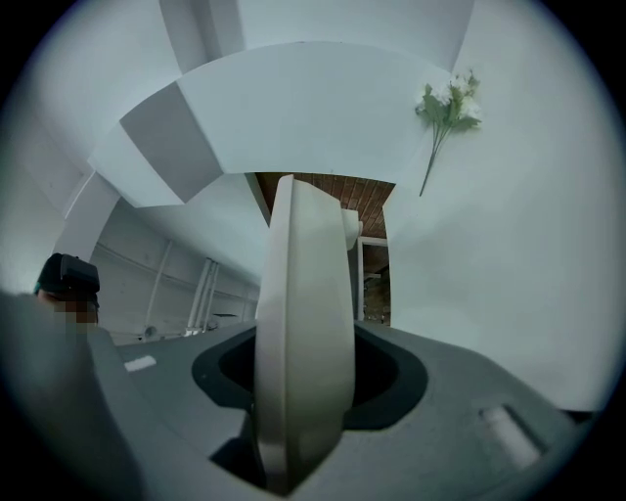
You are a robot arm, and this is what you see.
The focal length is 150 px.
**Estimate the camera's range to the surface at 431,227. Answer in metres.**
Roughly 0.283 m.

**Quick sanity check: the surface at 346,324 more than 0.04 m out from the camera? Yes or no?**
Yes.

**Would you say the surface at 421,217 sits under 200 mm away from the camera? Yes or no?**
No.

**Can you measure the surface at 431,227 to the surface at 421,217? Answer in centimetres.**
Roughly 5.1 cm.

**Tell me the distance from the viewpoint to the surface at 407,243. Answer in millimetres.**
Roughly 383 mm.

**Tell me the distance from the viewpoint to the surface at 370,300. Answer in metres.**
Roughly 1.984 m.

